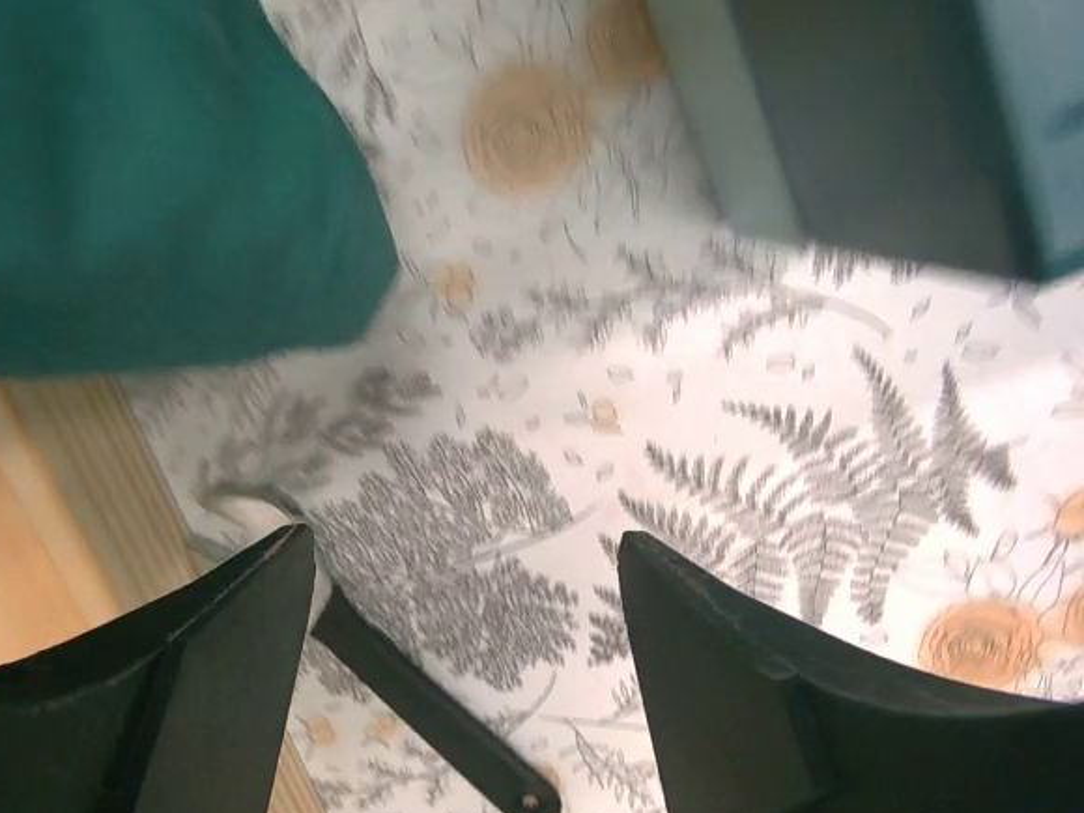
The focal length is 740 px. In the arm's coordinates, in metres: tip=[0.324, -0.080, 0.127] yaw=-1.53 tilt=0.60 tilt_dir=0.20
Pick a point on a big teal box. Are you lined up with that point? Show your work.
Big teal box: at (899, 129)
Where the gripper would land if lowered straight down: (503, 417)
Gap right in the image ≈ 0.060 m
Gap up in the image ≈ 0.074 m
Image right, in the arm's axes = (cos(yaw), sin(yaw)) = (cos(-1.53), sin(-1.53)) = (0.041, -0.999)
Image up, in the arm's axes = (-sin(yaw), cos(yaw)) = (0.999, 0.041)
Move = gap right * image right + gap up * image up = 0.060 * (0.041, -0.999) + 0.074 * (0.999, 0.041) = (0.076, -0.057) m
New position = tip + move = (0.324, -0.080) + (0.076, -0.057) = (0.400, -0.137) m
Distance to move = sqrt(0.076^2 + (-0.057)^2) = 0.095 m
Lined up (within 0.02 m)? 0.095 >= 0.02, so no
